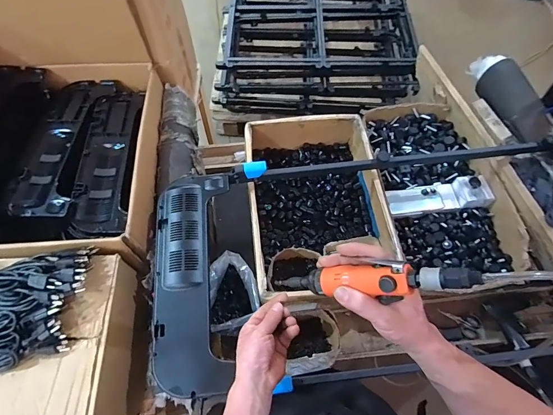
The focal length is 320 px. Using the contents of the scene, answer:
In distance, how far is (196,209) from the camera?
751 mm

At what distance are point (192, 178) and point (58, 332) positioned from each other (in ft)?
1.414

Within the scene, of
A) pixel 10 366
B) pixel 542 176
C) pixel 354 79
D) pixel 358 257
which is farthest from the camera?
pixel 354 79

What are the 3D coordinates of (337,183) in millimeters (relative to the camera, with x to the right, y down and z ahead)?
(184, -70, 990)

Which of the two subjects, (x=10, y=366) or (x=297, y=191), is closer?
(x=10, y=366)

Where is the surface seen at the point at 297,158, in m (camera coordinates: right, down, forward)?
(0.065, -0.156, 1.050)

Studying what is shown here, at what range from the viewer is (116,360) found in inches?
25.45

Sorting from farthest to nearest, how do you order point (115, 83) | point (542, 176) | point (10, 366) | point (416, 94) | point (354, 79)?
point (354, 79) > point (416, 94) > point (115, 83) > point (542, 176) > point (10, 366)

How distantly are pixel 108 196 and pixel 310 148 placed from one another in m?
0.605

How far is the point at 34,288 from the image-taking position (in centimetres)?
59.2

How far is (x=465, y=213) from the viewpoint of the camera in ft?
3.032

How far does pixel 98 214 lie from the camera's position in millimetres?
793

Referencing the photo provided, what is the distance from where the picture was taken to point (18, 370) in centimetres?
60.1

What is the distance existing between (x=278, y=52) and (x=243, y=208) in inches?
62.06

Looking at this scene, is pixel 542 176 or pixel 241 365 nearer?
pixel 241 365

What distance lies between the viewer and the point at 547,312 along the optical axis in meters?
0.911

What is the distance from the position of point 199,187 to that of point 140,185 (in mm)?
155

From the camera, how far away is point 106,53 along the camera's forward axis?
96.7 centimetres

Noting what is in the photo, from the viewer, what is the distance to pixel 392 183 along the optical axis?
38.95 inches

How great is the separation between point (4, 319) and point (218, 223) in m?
0.588

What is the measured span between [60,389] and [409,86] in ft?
6.593

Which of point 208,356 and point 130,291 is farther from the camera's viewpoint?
point 130,291

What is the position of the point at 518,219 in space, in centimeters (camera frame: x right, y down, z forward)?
(61.9, 3.3, 85.1)
